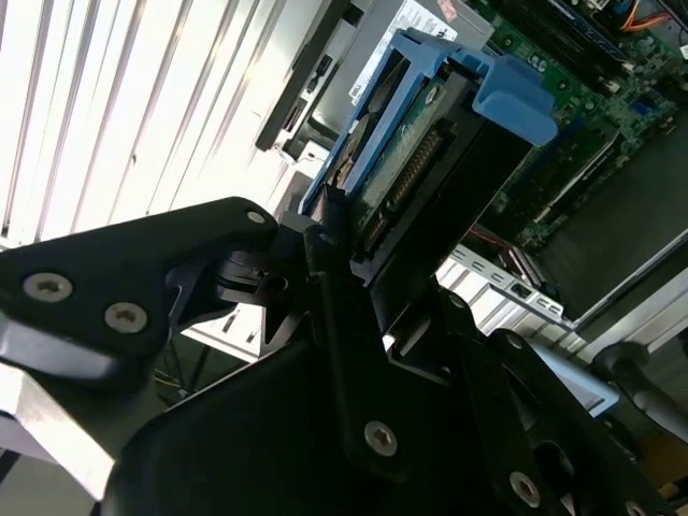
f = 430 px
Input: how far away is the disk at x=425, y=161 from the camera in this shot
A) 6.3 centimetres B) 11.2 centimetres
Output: B) 11.2 centimetres
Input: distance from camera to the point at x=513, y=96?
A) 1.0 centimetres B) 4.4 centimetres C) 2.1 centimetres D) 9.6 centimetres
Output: D) 9.6 centimetres
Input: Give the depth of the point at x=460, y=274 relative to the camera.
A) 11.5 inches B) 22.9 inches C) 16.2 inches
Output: B) 22.9 inches
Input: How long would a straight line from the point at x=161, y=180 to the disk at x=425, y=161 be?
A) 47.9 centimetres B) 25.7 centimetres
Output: A) 47.9 centimetres
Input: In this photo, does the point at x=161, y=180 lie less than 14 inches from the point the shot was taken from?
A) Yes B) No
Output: B) No
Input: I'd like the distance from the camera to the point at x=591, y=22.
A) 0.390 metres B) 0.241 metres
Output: A) 0.390 metres
